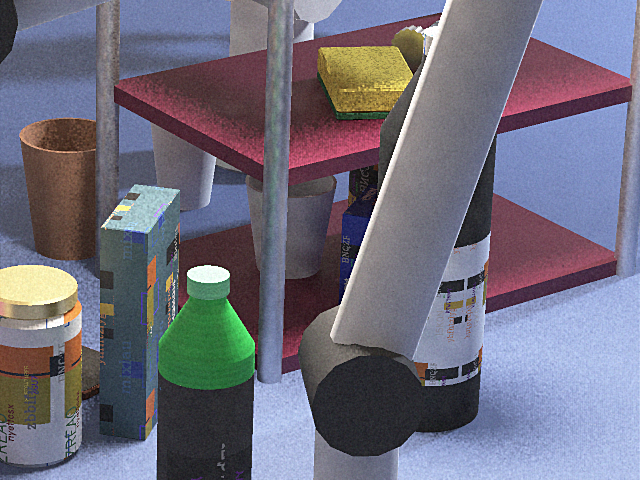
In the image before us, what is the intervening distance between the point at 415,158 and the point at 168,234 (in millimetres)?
354

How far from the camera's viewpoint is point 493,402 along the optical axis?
208.5cm

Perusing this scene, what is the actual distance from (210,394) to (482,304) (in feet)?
0.892

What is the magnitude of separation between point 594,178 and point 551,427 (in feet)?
1.760

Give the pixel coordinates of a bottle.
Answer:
[205, 386]

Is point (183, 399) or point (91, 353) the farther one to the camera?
point (91, 353)

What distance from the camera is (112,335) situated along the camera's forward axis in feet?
6.478

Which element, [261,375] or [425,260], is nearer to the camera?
[425,260]

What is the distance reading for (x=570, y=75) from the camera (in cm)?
227.3

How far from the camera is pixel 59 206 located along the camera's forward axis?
7.491 feet

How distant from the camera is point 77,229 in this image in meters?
2.296

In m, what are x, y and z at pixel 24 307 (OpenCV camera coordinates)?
(-0.214, 0.049, 1.902)

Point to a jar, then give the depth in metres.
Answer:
(39,366), 1.919 metres

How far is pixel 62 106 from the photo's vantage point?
2666mm

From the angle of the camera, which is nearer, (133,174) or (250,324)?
(250,324)

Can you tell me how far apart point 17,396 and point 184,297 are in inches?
12.29

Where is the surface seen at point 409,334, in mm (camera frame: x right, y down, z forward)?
(59, 62, 1737)

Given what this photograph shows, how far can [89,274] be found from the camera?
2.285m

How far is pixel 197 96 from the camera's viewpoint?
2190 millimetres
